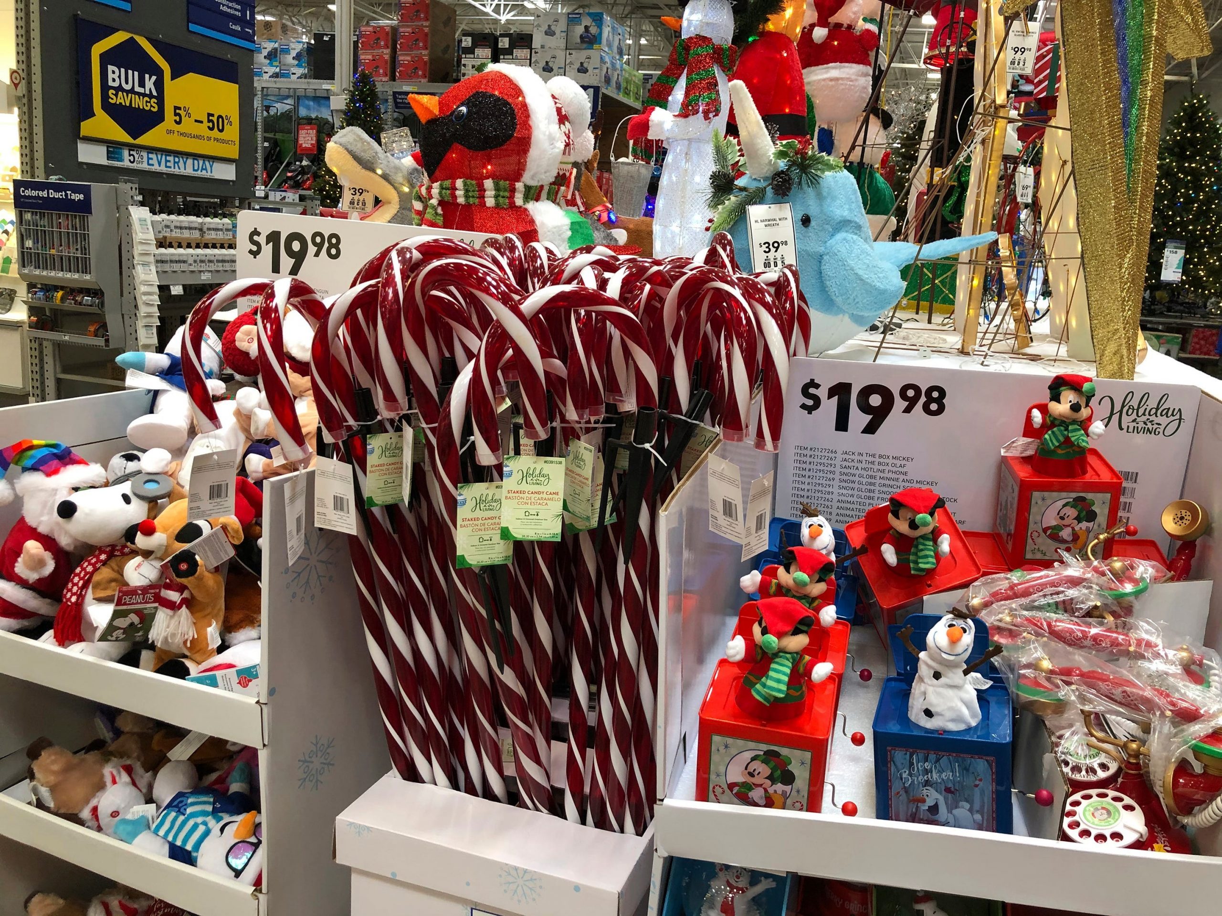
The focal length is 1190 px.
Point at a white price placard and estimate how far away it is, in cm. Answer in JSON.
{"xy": [962, 437], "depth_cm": 165.3}
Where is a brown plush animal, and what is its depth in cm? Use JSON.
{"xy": [187, 575], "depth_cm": 161.7}
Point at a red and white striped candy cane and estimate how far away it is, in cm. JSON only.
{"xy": [197, 343], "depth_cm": 141.8}
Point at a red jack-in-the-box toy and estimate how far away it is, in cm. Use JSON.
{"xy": [770, 726], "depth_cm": 125.9}
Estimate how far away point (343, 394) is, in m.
1.370
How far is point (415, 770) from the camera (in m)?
1.510
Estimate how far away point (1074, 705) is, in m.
1.327
